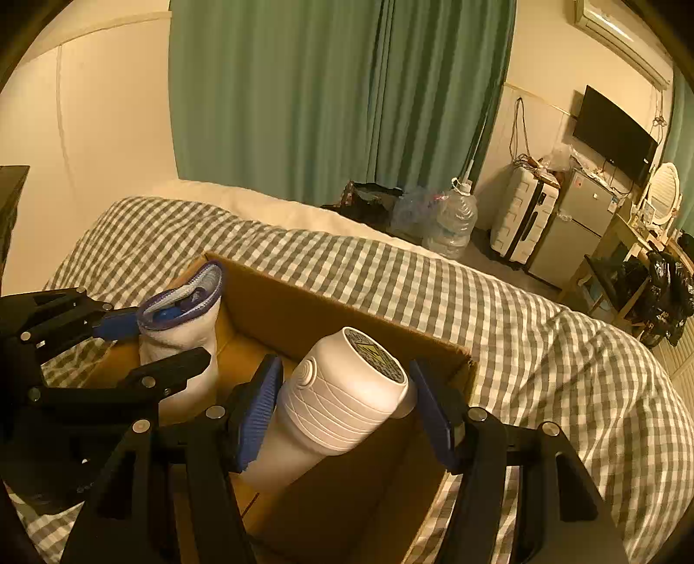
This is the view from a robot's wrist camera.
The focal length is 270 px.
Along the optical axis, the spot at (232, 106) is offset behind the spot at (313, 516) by 602 millimetres.
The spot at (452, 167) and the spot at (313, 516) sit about 2145 millimetres from each other.
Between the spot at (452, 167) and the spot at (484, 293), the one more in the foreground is the spot at (484, 293).
